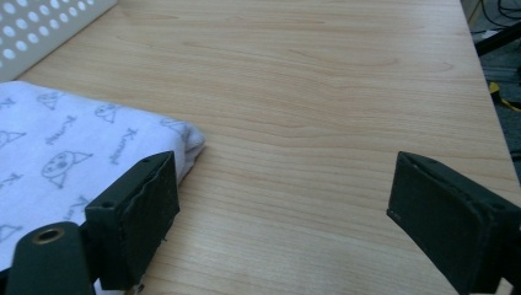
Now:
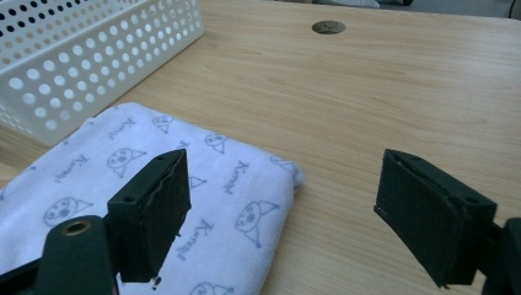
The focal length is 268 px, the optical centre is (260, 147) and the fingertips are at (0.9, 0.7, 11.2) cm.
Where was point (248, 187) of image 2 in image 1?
[134, 154]
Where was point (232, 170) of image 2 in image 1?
[120, 138]
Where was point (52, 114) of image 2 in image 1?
out of view
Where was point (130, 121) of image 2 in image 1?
[10, 101]
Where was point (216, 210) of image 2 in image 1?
[99, 184]
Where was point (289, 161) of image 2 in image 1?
[180, 122]
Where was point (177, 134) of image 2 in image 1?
[65, 109]
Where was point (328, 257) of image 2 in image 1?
[227, 217]
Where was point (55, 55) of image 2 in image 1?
out of view
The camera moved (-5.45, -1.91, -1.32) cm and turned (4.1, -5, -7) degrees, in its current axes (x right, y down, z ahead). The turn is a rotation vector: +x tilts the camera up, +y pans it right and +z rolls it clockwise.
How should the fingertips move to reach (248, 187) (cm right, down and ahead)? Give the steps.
Same point in image 1: (134, 154)
Lens distortion: small
With the camera's turn undone = (134, 154) rotated by (-4.1, 5, 7) degrees = (160, 159)
Parallax in x = 160 - 248 = -88 px
Pixels from centre = 160 - 260 = -100 px
Depth = (focal length * move right - pixels from centre * move ahead) / parallax = (268 * (-5.45) - (-100) * (-1.32)) / (-88) = (-1460.6 - 132) / (-88) = -1592.6 / (-88) = 18.1 cm
Right of the camera = (x - centre x) * depth / focal length = (248 - 260) * 18.1 / 268 = -0.8 cm
Down from the camera = (y - centre y) * depth / focal length = (187 - 147) * 18.1 / 268 = 2.7 cm
Offset = (right, down, depth) - fingertips = (-0.8, 2.7, 18.1) - (0.9, 0.7, 11.2) = (-1.7, 2.0, 6.9) cm
Is that point where the fingertips would close? no
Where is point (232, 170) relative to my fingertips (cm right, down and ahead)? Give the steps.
Same point in image 1: (120, 138)
Lens distortion: small
With the camera's turn undone = (120, 138) rotated by (-4.1, 5, 7) degrees = (150, 142)
Parallax in x = 150 - 232 = -82 px
Pixels from centre = 150 - 260 = -110 px
Depth = (focal length * move right - pixels from centre * move ahead) / parallax = (268 * (-5.45) - (-110) * (-1.32)) / (-82) = (-1460.6 - 145.2) / (-82) = -1605.8 / (-82) = 19.6 cm
Right of the camera = (x - centre x) * depth / focal length = (232 - 260) * 19.6 / 268 = -2.0 cm
Down from the camera = (y - centre y) * depth / focal length = (170 - 147) * 19.6 / 268 = 1.7 cm
Offset = (right, down, depth) - fingertips = (-2.0, 1.7, 19.6) - (0.9, 0.7, 11.2) = (-2.9, 1.0, 8.4) cm
Is that point where the fingertips would close? no
